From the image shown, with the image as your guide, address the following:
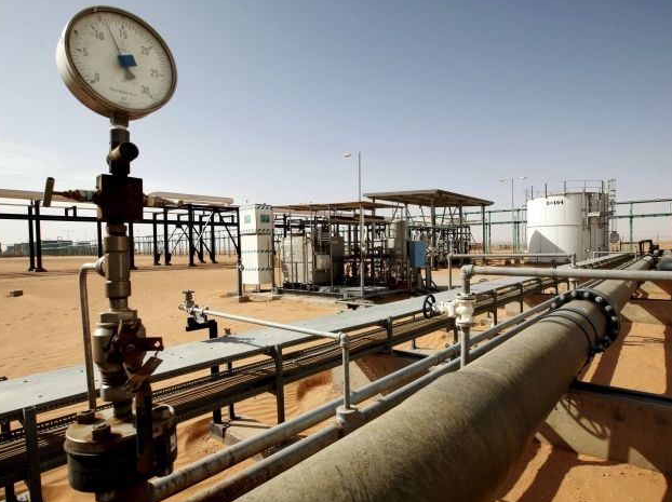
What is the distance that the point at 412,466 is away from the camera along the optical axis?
4.02 feet

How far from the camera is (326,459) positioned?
1.20m

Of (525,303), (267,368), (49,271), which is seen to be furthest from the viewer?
(49,271)

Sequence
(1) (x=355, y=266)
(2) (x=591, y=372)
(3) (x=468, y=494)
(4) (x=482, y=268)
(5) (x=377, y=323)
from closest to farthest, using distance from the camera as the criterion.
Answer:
(3) (x=468, y=494) < (4) (x=482, y=268) < (5) (x=377, y=323) < (2) (x=591, y=372) < (1) (x=355, y=266)

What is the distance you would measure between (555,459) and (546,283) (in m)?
5.92

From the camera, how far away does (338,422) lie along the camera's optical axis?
1800 mm

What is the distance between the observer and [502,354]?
2.17 meters

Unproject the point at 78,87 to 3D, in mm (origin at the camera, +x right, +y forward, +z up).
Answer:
(-899, 1379, 568)

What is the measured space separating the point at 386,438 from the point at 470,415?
439mm

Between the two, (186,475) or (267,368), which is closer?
(186,475)

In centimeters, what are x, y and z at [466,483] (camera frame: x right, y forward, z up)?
(45, 133, -80)

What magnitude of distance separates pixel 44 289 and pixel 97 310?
7113 mm

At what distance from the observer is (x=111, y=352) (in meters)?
1.07

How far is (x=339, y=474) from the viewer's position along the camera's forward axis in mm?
1132

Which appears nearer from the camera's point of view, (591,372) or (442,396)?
(442,396)

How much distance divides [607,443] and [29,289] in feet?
66.6

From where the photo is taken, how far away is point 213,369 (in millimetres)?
4121

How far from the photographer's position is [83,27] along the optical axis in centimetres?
146

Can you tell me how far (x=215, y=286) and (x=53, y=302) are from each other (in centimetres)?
594

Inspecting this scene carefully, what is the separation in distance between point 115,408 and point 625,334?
9556 millimetres

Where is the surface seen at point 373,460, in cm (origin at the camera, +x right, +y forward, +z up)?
(12, 120, -65)

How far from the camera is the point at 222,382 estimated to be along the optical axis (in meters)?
3.31

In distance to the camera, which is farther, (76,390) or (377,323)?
(377,323)
